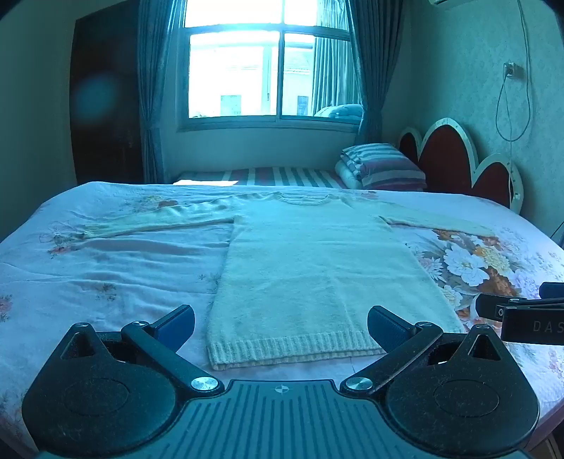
Prompt: Please report the distance between the lens and the point at (129, 167).
Response: Roughly 2.07 metres.

Prompt: Find the depth of the point at (327, 209).
Response: 0.66 metres, roughly.

Prompt: closer one? the point at (426, 99) / the bed at (105, 254)
Response: The bed at (105, 254) is closest.

Prompt: I need the actual distance from the sweater at (310, 268) to the striped pillow at (384, 166), not the on-screen one.
Response: That's roughly 1.48 metres.

Prompt: Let me know the depth of the point at (194, 128).
Response: 2.06 metres from the camera.

Prompt: distance from camera to the sweater at (310, 268)?
Response: 0.43 metres.

Prompt: Estimate the distance from the camera to the red headboard at (451, 159).
Response: Somewhere near 1.49 metres.

Prompt: For this image, determine the depth of the striped pillow at (384, 166).
Response: Approximately 1.62 metres.

